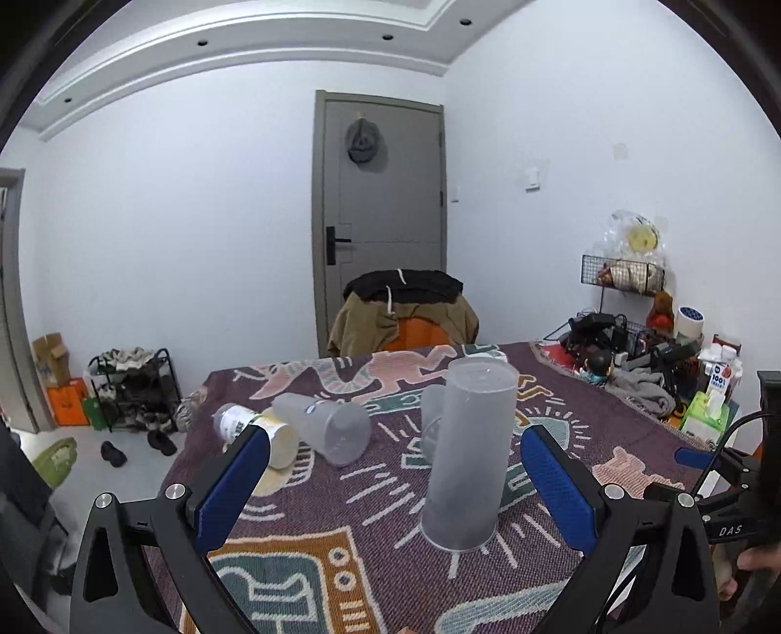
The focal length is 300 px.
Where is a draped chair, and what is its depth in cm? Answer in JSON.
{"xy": [405, 312], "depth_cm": 124.8}
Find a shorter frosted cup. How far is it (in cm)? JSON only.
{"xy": [325, 427], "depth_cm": 34.1}
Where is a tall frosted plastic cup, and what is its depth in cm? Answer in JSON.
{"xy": [467, 456], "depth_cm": 21.3}
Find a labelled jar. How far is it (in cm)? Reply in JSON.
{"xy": [280, 444], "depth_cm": 34.8}
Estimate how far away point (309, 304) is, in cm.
178.0
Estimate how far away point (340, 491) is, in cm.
32.1
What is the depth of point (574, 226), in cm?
94.9
